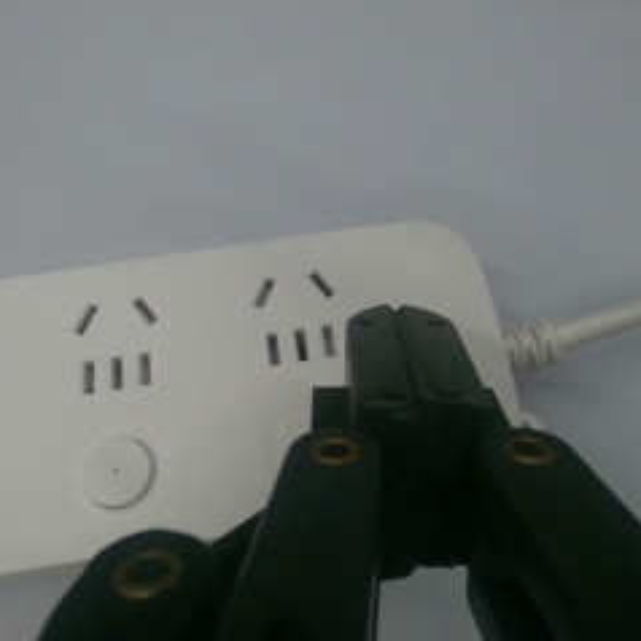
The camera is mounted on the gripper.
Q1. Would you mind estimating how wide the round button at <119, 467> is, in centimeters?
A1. 1.4cm

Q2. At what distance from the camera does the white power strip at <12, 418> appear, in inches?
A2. 5.0in

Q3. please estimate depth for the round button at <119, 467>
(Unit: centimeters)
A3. 12.4cm

